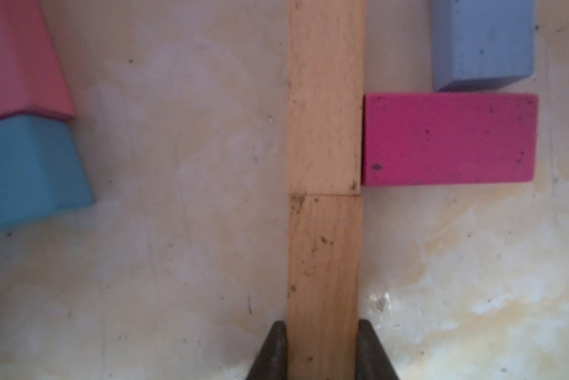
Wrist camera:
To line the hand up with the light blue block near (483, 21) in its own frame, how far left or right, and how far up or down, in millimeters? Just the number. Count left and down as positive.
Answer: -54, -100
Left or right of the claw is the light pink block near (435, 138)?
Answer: right
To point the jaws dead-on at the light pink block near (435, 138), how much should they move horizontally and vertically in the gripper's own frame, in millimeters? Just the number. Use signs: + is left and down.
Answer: -39, -67
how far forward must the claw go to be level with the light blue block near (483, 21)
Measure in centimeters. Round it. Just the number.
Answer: 3
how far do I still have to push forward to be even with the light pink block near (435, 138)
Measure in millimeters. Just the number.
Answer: 20
